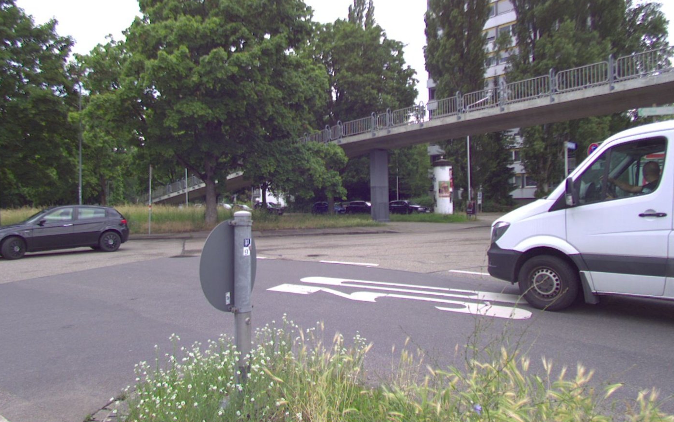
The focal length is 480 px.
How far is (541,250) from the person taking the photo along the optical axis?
680 centimetres

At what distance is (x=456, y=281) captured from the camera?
8521 millimetres

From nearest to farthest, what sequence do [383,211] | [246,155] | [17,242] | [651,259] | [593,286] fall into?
[651,259], [593,286], [17,242], [246,155], [383,211]

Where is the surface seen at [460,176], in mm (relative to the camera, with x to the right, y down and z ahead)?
(11930, -3291, 48077)

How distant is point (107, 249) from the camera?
14028mm

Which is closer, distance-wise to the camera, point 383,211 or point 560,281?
point 560,281

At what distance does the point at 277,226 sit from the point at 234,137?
7.84 m

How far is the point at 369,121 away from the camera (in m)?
34.8

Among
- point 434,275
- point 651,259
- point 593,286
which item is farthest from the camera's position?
point 434,275

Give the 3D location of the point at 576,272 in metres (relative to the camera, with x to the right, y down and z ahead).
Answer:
(2.95, 0.73, 6.27)

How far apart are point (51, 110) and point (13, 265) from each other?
1188 centimetres

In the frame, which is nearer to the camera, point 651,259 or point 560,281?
point 651,259

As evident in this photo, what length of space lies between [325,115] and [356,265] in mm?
26897

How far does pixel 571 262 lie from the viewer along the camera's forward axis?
20.4ft

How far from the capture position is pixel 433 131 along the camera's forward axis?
26.3 m

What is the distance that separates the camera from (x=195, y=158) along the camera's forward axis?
21.8 m

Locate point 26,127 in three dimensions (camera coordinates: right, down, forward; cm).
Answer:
(-1604, -417, 2369)

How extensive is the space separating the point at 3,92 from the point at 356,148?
20.2 m

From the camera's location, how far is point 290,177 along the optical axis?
23.8 metres

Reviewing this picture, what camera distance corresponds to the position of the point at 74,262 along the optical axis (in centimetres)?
1198

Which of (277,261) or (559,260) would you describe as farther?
(277,261)

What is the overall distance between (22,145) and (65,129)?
2.01 metres

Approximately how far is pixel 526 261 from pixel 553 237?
60 centimetres
